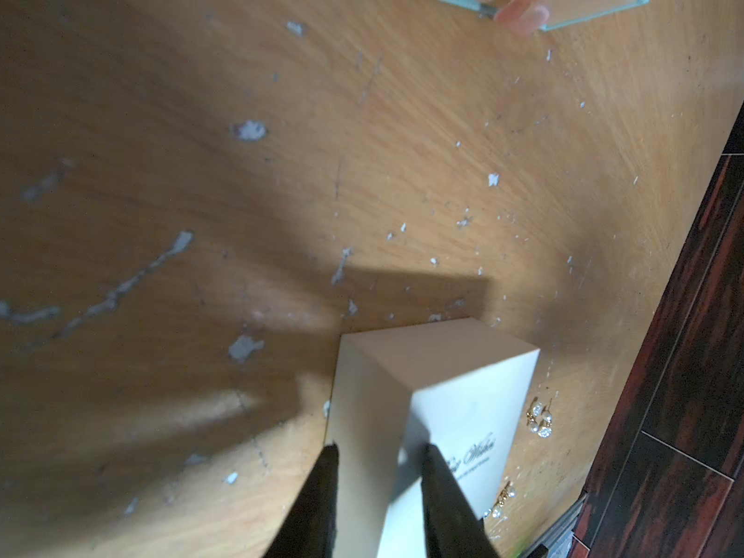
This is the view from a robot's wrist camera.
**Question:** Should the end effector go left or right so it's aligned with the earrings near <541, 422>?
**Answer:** right

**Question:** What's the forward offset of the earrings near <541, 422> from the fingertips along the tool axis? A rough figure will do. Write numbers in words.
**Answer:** one hundred thirty-nine millimetres

